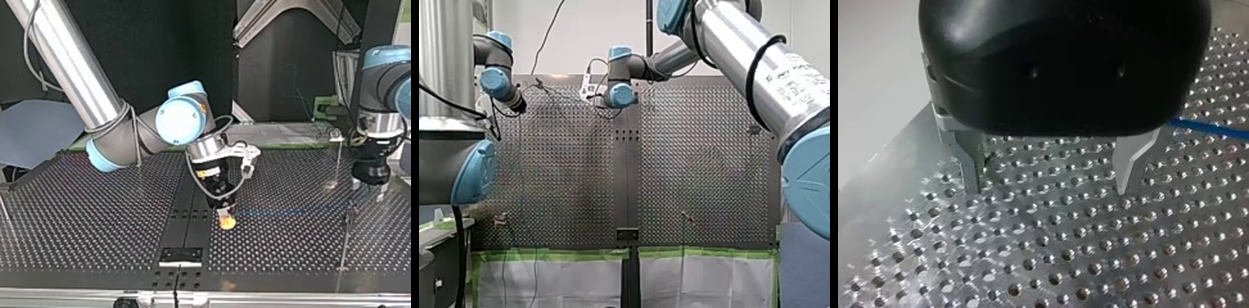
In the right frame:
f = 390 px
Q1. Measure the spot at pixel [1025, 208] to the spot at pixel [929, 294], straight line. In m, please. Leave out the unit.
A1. 0.09

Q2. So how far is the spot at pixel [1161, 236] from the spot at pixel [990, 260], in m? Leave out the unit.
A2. 0.12

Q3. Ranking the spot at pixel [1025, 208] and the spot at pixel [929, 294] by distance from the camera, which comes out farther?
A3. spot at pixel [1025, 208]

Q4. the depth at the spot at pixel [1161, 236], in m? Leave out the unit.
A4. 0.29

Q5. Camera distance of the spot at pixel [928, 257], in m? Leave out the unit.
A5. 0.26

